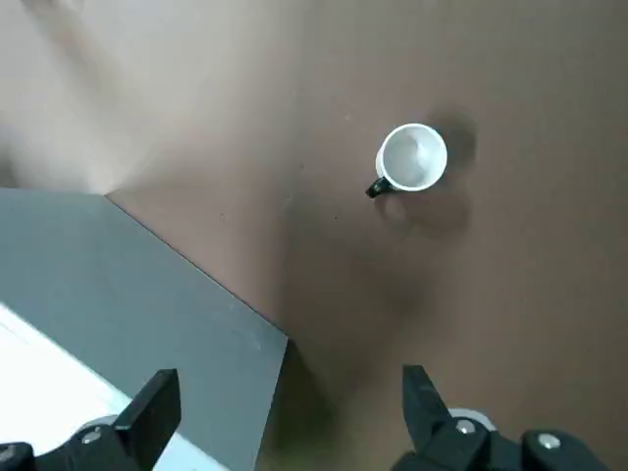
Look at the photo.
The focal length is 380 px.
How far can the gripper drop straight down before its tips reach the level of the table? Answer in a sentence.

I'd estimate 476mm.

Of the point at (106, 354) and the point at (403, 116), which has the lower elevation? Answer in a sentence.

The point at (403, 116) is lower.

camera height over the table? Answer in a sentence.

The camera is at 627mm.

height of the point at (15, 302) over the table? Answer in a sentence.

It's 347mm up.

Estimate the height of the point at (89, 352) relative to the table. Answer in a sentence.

It's 342mm up.

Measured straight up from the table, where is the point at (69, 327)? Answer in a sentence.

Its height is 332mm.

